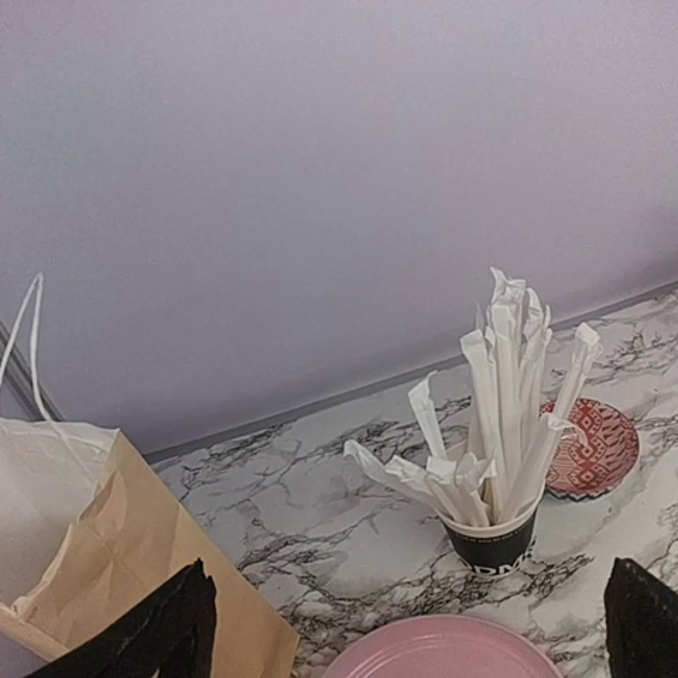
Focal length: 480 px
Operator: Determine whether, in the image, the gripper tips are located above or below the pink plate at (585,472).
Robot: Below.
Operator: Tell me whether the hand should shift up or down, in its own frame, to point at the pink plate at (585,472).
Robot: Down.
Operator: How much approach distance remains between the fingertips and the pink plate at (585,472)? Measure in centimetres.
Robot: ~28.8 centimeters.
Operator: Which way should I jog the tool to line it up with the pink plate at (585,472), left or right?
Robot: Right.
